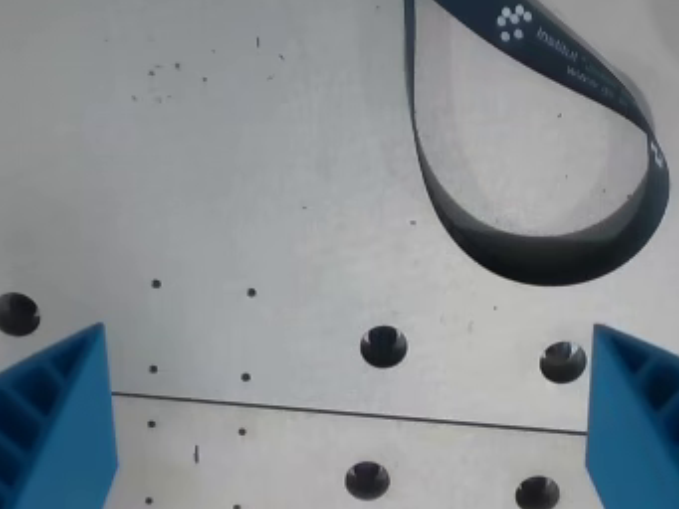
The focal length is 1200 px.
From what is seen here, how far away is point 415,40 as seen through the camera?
41.7 cm

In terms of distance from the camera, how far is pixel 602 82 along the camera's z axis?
1.359 feet

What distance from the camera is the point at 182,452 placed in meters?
0.475

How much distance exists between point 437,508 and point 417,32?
19.2 centimetres

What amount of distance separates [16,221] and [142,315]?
5.6cm

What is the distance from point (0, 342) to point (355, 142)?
15.5 cm

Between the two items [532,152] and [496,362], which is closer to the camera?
[532,152]

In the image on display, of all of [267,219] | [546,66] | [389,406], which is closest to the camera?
[546,66]

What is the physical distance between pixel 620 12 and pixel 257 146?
0.131 meters

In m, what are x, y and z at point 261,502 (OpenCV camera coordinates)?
(-0.032, 0.100, 0.484)

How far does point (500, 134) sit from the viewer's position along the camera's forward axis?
42.8 cm

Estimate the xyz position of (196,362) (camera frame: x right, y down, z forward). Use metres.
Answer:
(-0.055, 0.042, 0.461)

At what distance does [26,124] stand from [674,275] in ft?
0.786

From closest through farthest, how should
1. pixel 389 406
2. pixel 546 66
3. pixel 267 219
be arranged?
pixel 546 66 < pixel 267 219 < pixel 389 406

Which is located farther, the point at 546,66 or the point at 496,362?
the point at 496,362

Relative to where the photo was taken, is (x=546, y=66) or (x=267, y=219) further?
(x=267, y=219)

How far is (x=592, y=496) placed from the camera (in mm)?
483

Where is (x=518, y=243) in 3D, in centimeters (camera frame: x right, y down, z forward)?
(6.6, -0.4, 44.3)

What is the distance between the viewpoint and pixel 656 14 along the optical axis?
41.5 cm

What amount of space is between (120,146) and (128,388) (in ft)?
0.316

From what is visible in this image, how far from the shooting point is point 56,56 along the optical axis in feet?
1.379

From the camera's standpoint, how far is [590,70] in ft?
1.357

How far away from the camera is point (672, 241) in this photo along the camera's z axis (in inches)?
17.49
